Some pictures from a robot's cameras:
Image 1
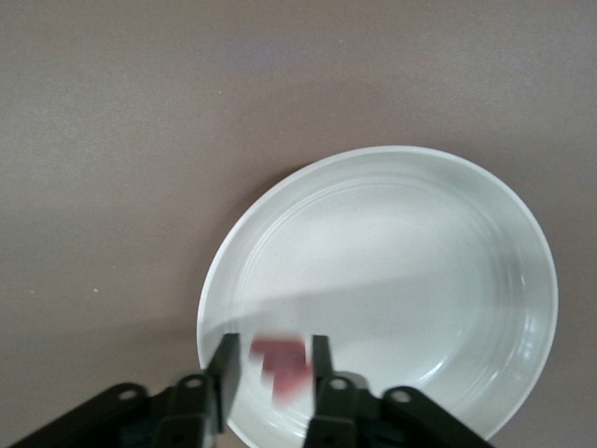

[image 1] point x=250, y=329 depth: 0.203 m
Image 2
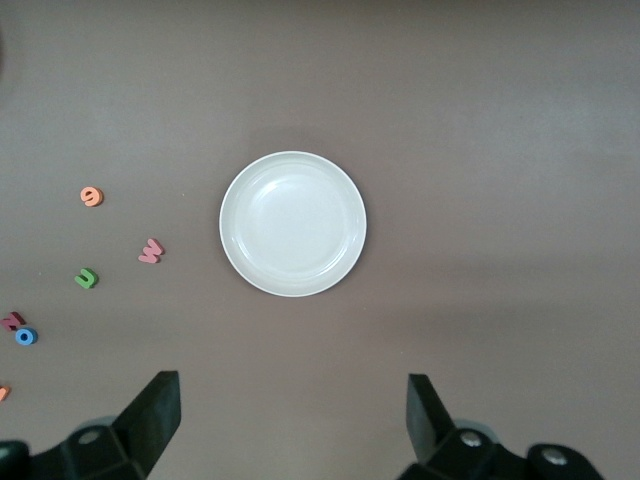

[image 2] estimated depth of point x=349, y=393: 0.585 m
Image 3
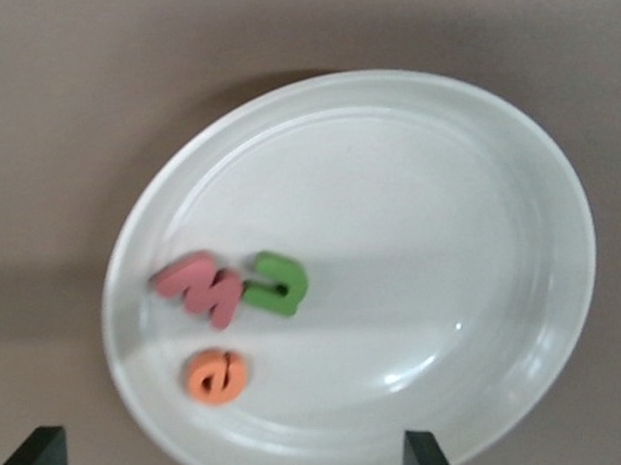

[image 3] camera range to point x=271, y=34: 0.204 m
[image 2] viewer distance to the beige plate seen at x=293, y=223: 0.543 m
